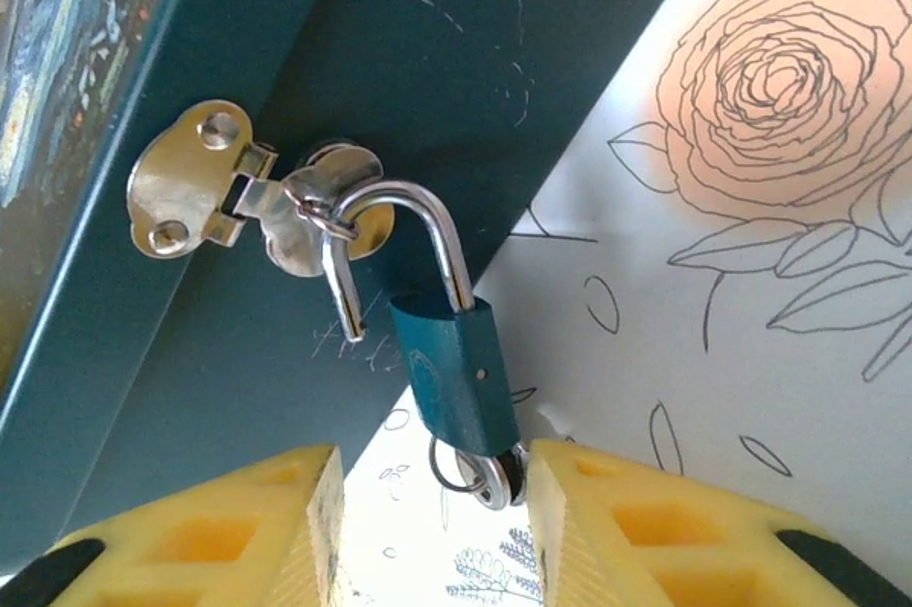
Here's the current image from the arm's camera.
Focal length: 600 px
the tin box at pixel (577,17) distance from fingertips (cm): 8
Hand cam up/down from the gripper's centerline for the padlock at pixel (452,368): up
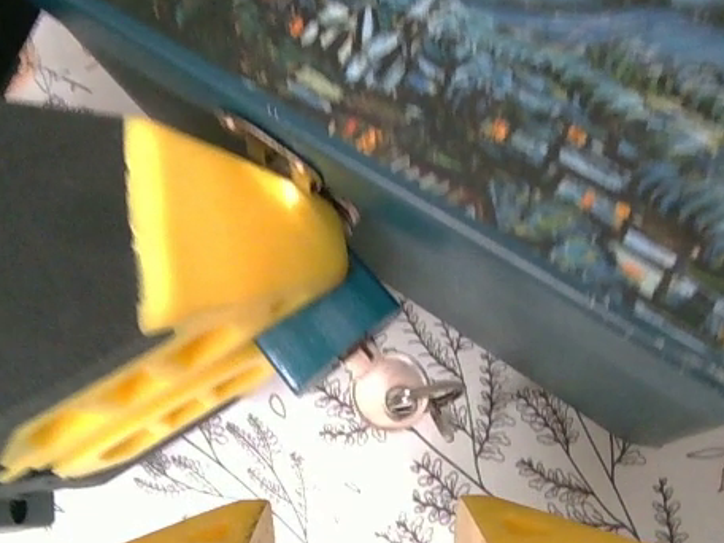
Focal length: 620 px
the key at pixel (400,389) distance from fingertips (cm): 7
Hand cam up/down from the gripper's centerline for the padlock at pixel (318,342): up
